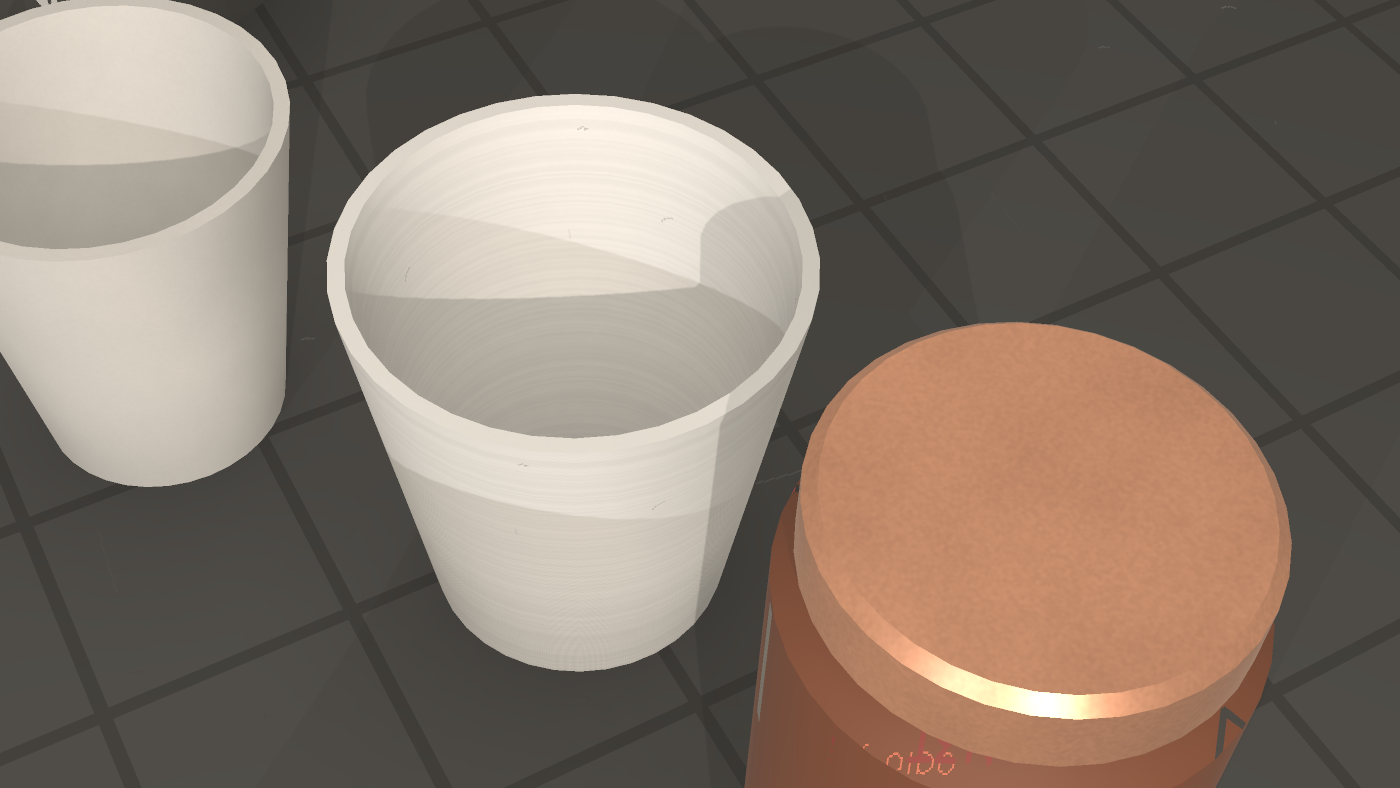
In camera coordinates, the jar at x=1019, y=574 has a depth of 230 mm.
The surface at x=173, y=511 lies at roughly 398 mm from the camera.
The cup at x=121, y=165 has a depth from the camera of 402 mm.
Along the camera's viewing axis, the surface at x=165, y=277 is 345 mm out.
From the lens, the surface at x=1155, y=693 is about 221 mm away.
